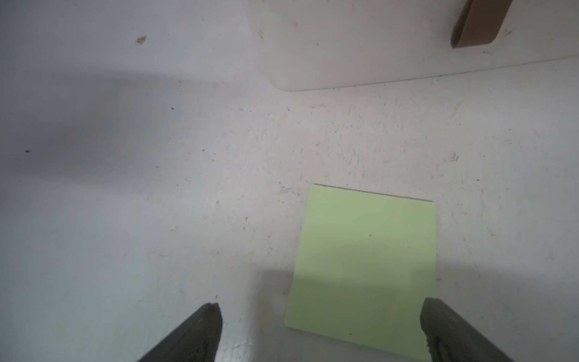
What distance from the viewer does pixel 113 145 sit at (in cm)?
17.8

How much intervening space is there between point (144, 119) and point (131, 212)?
0.074 metres

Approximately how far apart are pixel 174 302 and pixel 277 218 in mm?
78

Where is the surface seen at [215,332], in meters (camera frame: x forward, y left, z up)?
(0.088, 0.031, -0.059)

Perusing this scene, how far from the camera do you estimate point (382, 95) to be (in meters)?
0.154

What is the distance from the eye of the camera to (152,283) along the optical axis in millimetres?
137

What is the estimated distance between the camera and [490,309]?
10.3cm

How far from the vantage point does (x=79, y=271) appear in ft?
0.484

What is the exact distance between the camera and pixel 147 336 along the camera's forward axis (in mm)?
127

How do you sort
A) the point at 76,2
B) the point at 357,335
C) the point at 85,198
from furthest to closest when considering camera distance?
the point at 76,2, the point at 85,198, the point at 357,335

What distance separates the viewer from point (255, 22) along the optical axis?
0.117m

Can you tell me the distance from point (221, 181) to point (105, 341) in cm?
11.2

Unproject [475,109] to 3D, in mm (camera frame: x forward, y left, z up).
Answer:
(140, -130, 46)

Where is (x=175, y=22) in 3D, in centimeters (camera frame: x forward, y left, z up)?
(21.7, 11.1, 14.5)

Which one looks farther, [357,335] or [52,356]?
[52,356]

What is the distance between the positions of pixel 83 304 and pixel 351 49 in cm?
22.7

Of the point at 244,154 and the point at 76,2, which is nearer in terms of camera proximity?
the point at 244,154

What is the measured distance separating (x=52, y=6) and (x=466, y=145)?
0.436 meters

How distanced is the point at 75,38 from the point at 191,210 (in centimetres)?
23.4

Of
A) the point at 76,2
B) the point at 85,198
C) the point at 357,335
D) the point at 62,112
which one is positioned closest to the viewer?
the point at 357,335

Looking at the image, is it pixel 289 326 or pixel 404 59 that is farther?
pixel 404 59

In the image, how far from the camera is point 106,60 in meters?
0.215

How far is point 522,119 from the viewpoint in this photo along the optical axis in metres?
0.133
